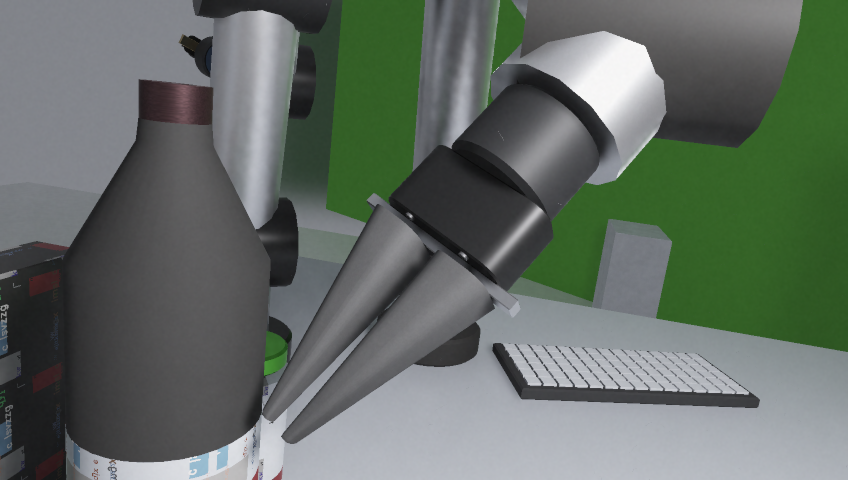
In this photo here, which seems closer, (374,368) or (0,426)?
(374,368)

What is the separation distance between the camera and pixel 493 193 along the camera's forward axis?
27.0 cm

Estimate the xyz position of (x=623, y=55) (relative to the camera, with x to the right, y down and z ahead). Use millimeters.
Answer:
(88, -81, 264)

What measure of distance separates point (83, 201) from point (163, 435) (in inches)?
226.51

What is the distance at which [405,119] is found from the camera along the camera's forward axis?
5.233 m

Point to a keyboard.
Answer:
[618,376]

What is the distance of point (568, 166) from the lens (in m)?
0.270

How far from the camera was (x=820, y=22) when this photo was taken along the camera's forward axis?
10.007ft

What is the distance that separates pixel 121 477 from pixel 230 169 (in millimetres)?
385

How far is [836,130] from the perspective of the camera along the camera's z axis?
3.039 m

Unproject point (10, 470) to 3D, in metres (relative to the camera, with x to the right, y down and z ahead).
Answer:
(-0.271, 0.151, 0.395)

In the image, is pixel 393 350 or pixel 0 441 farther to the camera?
pixel 0 441

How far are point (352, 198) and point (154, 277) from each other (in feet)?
18.534

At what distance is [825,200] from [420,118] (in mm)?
3180

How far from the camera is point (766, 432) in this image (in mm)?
675

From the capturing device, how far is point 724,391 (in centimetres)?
72.9

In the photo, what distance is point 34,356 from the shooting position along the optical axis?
1.309ft

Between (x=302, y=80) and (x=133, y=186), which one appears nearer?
(x=133, y=186)
